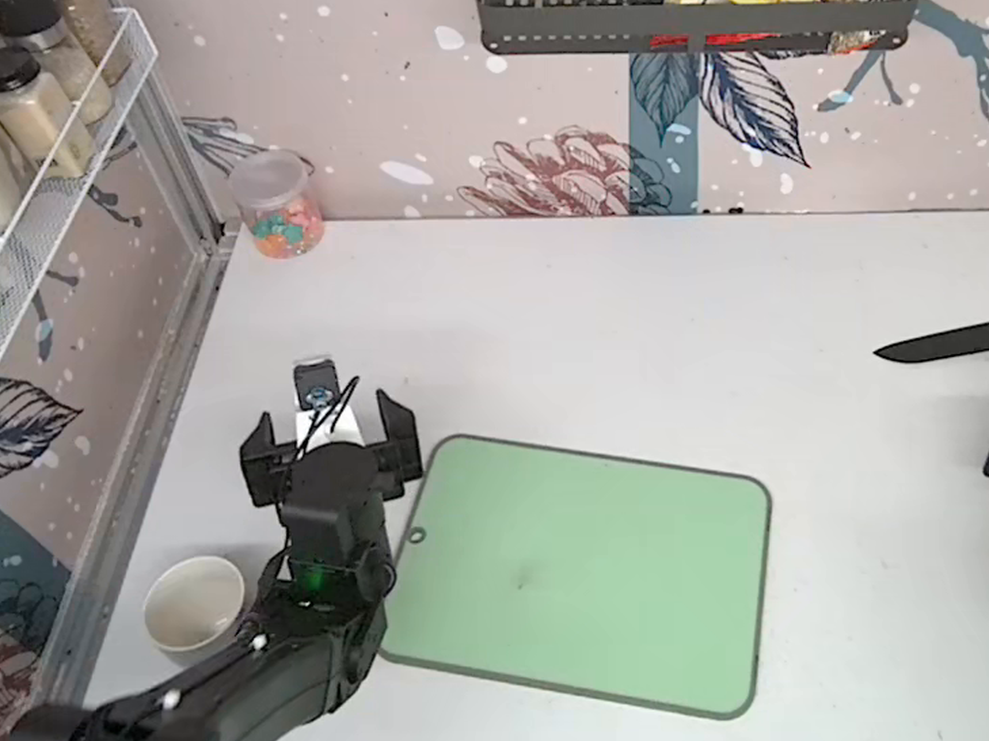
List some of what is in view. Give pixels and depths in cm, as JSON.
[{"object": "clear candy jar", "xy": [282, 213], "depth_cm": 118.3}]
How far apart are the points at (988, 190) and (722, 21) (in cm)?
53.1
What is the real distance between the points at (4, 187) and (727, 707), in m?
0.710
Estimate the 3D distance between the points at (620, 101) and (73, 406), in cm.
67.5
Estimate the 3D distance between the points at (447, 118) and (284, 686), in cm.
73.9
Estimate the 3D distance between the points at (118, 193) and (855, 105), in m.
0.846
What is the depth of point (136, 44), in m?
0.919
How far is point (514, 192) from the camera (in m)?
1.253
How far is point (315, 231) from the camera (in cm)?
121.5
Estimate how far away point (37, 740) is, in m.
0.451
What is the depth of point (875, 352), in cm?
109.7
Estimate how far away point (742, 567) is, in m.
0.937
